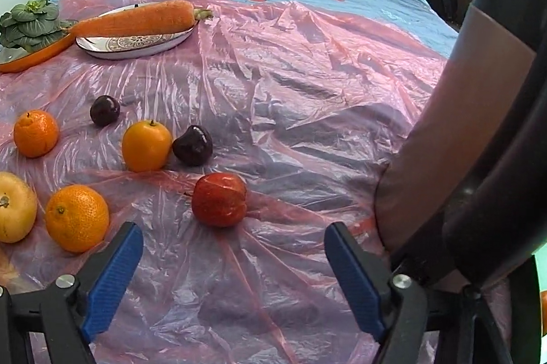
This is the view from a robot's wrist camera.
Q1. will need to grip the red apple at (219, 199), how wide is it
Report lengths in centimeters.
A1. 3.3 centimeters

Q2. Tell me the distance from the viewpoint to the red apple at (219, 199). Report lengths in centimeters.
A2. 15.7 centimeters

